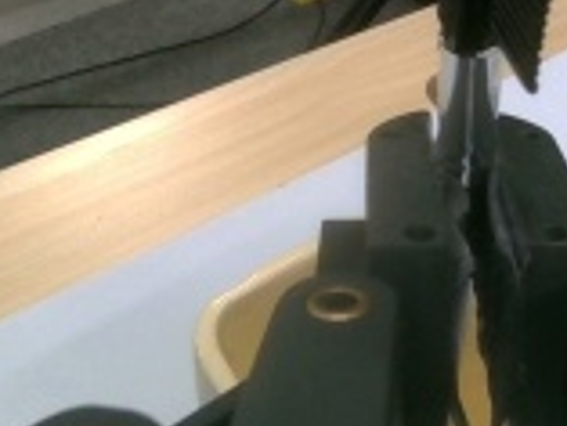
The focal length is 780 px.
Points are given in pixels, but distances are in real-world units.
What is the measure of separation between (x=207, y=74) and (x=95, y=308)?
4.025ft

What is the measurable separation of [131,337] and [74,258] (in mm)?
68

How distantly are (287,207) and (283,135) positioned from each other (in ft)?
0.243

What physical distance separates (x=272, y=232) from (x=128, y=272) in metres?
0.065

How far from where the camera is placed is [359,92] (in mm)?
462

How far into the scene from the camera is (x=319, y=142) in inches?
16.95

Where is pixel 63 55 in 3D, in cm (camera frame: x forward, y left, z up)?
(151.3, 41.2, 30.0)

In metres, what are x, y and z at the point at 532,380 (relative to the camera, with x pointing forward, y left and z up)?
(0.080, -0.026, -0.017)

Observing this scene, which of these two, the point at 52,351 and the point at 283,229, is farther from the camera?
the point at 283,229

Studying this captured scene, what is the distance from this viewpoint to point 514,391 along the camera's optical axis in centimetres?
8.1

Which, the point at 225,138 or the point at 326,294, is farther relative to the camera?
the point at 225,138

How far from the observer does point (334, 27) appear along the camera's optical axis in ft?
5.070

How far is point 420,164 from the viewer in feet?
0.306

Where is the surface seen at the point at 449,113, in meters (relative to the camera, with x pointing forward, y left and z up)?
(0.090, -0.020, 0.012)

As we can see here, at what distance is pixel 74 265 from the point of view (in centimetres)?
37.1

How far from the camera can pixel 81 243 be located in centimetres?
37.9

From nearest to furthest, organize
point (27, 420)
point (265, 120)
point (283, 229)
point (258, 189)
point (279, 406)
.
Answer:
point (279, 406), point (27, 420), point (283, 229), point (258, 189), point (265, 120)

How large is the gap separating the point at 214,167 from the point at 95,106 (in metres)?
1.078

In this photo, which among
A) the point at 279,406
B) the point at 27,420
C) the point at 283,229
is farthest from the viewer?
the point at 283,229

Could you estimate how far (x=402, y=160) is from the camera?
0.310 ft

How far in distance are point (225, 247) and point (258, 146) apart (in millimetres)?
89

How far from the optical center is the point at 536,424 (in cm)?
8.2

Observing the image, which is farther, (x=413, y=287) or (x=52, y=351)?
(x=52, y=351)
